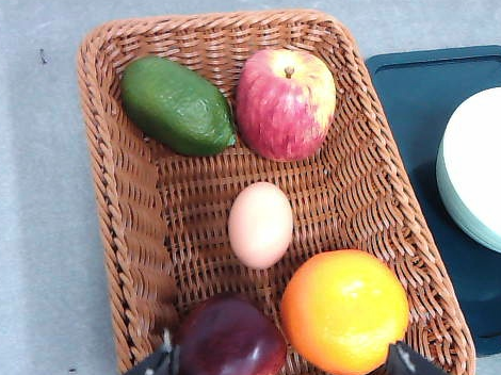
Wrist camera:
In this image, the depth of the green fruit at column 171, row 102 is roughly 32.0 cm.
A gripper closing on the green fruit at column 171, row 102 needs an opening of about 5.2 cm.
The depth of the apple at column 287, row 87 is 31.4 cm.
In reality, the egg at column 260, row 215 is 4.2 cm wide.
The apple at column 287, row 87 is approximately 6.8 cm in width.
